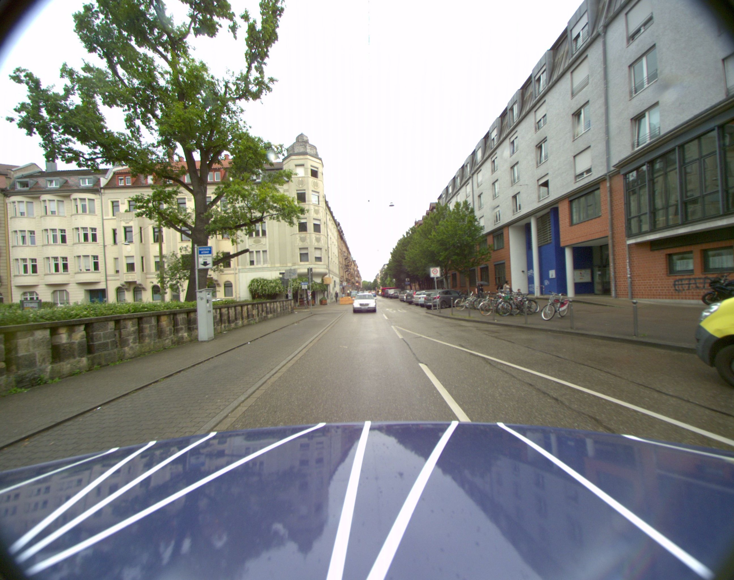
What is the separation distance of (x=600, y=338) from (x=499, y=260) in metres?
21.6

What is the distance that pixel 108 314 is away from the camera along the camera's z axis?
6484mm

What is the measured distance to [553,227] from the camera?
19792mm

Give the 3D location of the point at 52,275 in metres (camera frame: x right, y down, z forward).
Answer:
(-38.87, -2.14, 31.75)

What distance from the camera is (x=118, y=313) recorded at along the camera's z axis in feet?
21.9

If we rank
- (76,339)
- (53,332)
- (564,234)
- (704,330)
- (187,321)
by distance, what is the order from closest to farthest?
(704,330), (53,332), (76,339), (187,321), (564,234)

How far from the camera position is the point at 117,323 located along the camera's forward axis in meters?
6.05

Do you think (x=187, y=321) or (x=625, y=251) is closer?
(x=187, y=321)

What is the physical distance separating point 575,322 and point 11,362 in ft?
50.0

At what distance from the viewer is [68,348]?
5.09 meters

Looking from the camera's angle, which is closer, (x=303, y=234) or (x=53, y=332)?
(x=53, y=332)

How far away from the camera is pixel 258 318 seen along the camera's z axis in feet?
45.7

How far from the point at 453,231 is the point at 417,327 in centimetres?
1669

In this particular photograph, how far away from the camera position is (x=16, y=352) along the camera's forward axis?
4.34 meters

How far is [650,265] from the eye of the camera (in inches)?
502

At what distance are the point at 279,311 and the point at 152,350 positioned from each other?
10045mm

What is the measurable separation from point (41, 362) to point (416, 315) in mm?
15343

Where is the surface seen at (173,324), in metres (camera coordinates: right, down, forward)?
(-5.94, 0.95, 7.85)

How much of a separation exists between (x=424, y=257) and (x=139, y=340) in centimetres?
3143

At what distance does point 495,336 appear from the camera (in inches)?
355

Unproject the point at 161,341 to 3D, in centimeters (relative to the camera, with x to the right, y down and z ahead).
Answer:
(-590, 139, 736)

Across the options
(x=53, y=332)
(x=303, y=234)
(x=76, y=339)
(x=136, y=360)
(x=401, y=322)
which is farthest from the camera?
(x=303, y=234)
